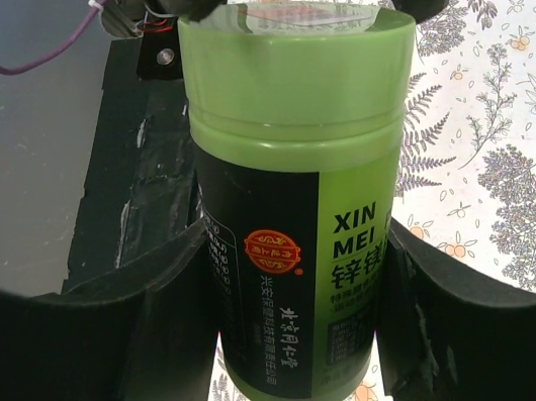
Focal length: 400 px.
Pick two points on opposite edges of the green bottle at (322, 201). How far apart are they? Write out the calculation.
True size ≈ 4.3 cm
Edge pixels: (201, 201), (391, 201)
Apparent size = 391 - 201 = 190 px
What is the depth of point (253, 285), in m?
0.090
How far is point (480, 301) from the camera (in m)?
0.061
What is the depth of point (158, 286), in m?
0.076
